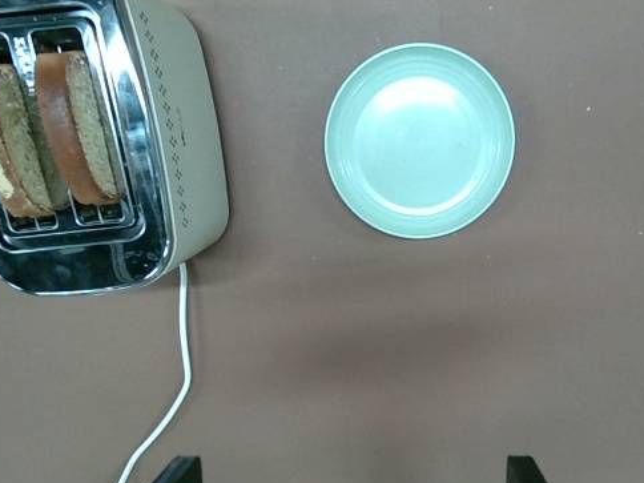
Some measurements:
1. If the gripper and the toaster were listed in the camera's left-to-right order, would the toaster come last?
No
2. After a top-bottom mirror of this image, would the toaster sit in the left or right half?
Left
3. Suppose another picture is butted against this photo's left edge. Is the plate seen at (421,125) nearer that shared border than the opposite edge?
No
